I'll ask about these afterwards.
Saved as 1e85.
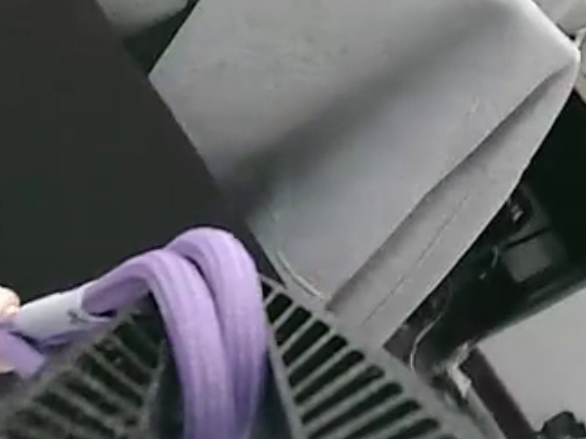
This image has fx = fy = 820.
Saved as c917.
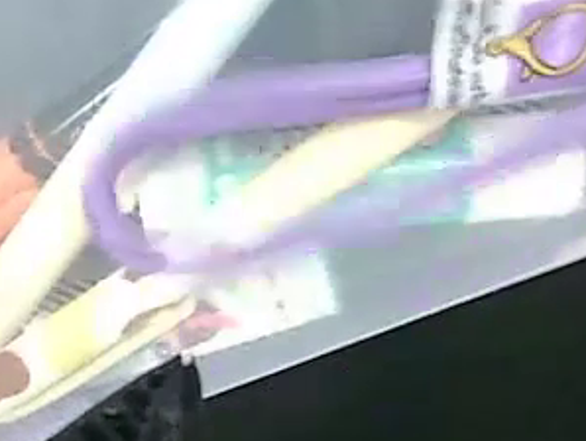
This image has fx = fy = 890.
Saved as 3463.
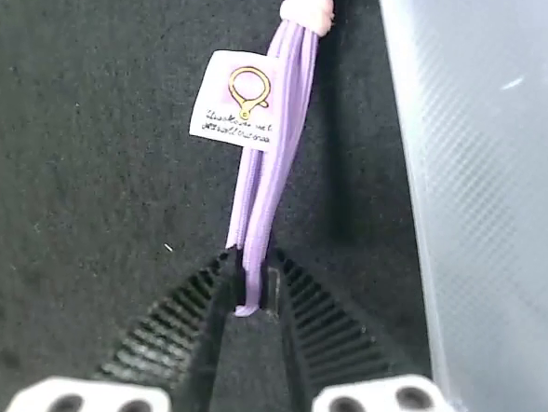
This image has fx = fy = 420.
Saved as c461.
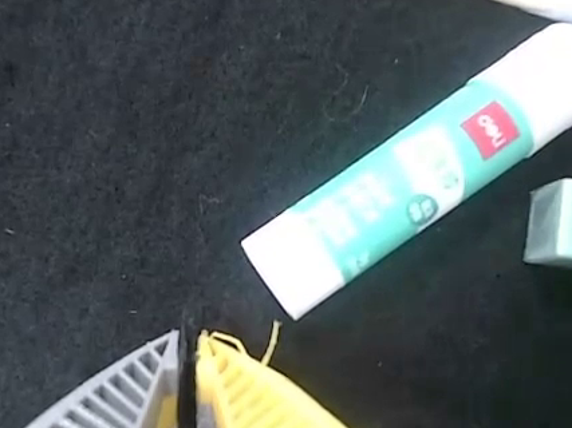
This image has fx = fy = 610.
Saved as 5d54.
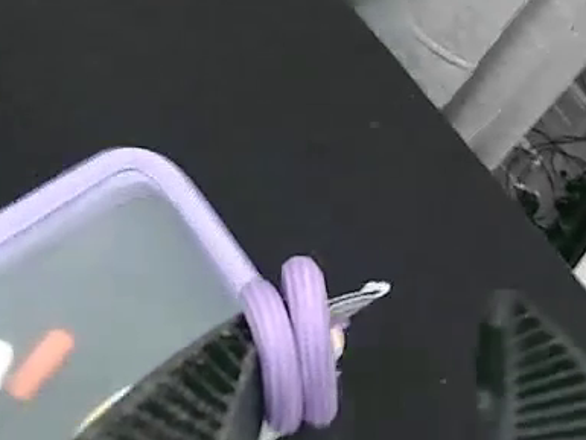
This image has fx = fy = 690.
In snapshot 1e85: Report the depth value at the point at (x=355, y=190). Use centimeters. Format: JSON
{"result_cm": 75.5}
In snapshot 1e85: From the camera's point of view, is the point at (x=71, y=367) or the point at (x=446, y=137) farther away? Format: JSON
{"result": "point at (x=446, y=137)"}
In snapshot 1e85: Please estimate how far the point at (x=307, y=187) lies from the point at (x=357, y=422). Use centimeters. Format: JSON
{"result_cm": 68.1}
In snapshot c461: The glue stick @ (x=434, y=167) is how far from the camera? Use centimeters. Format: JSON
{"result_cm": 12.2}
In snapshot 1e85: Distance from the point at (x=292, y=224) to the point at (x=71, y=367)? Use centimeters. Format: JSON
{"result_cm": 68.5}
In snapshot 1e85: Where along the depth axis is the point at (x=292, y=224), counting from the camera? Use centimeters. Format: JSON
{"result_cm": 78.8}
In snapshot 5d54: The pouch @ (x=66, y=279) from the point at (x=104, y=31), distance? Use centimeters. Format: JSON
{"result_cm": 11.4}
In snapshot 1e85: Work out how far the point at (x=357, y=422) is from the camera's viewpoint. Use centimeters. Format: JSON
{"result_cm": 9.8}
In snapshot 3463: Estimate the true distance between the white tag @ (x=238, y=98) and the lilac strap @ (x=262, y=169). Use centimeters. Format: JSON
{"result_cm": 2.3}
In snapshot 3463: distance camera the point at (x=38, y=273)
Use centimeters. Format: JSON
{"result_cm": 20.2}
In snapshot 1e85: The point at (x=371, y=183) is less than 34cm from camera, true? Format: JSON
{"result": false}
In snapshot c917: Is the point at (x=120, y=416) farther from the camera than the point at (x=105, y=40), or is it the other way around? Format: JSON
{"result": "point at (x=105, y=40)"}
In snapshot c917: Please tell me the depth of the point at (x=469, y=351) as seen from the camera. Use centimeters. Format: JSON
{"result_cm": 20.7}
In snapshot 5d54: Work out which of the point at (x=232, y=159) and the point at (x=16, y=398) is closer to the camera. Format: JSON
{"result": "point at (x=16, y=398)"}
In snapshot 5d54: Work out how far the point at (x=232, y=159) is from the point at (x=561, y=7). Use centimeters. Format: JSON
{"result_cm": 28.9}
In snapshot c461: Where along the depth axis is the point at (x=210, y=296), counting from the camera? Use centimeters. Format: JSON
{"result_cm": 13.7}
